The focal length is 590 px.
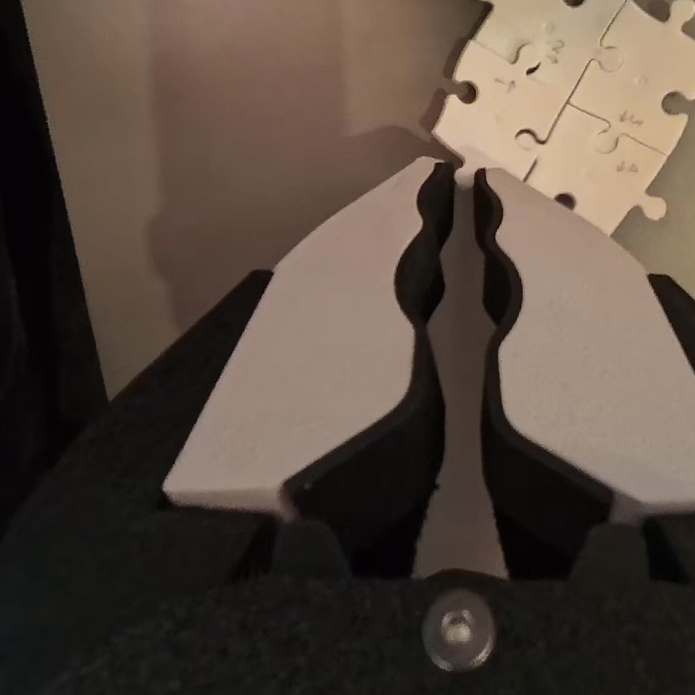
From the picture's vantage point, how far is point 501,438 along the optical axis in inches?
2.81

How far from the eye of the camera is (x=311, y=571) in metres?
0.063

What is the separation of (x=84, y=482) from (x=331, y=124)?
108mm

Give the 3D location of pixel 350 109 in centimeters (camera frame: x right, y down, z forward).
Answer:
(0.1, -6.3, 14.9)

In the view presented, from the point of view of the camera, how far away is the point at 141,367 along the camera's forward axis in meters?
0.194

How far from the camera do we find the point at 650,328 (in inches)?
3.11

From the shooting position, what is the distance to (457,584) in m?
0.057

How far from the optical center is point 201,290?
18.0cm

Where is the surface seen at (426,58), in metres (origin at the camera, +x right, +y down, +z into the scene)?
(0.020, -0.074, 0.139)

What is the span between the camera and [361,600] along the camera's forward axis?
57mm

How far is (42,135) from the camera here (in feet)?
0.596

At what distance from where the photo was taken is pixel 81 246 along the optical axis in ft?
0.607

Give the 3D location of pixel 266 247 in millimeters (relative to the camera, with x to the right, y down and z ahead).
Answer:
(-21, -29, 170)

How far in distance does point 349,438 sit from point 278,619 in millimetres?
21

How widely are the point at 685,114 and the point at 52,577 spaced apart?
143mm
